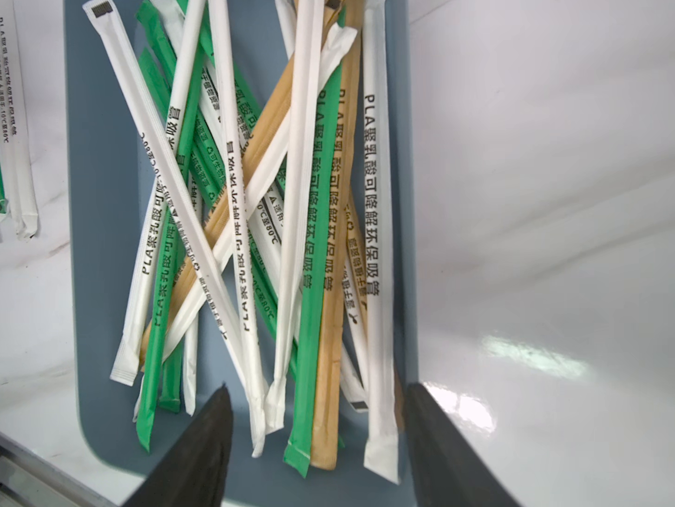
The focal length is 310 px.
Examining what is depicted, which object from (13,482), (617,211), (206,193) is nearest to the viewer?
(617,211)

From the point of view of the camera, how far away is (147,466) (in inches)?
6.56

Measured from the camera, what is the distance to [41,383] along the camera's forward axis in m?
0.237

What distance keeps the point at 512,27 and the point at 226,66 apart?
13.7 cm

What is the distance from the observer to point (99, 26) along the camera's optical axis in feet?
0.498

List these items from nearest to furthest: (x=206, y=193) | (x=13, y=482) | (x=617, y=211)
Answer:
1. (x=617, y=211)
2. (x=206, y=193)
3. (x=13, y=482)

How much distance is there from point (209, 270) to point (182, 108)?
81 mm

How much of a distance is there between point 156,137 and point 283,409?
14.8 centimetres

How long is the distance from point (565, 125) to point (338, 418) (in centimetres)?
16.9

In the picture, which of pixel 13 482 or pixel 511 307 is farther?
pixel 13 482

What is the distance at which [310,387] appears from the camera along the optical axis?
0.490 feet

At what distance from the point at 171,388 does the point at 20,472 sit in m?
0.192

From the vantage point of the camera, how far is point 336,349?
15.1 cm

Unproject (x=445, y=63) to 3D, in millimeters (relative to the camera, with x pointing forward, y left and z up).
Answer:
(152, -52, 87)

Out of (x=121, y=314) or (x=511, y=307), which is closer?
(x=511, y=307)

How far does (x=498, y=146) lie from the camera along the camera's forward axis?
0.149 metres

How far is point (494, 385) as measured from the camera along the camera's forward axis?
15.6 centimetres

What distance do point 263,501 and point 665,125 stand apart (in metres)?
0.227

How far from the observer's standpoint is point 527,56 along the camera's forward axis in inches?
5.68

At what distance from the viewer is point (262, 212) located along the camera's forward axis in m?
0.156

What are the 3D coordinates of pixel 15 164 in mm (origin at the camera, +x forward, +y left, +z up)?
(229, 258, 66)

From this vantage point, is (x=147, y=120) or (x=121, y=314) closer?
(x=147, y=120)

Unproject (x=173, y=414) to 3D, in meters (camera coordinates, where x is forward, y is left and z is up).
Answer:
(0.191, 0.102, -0.092)
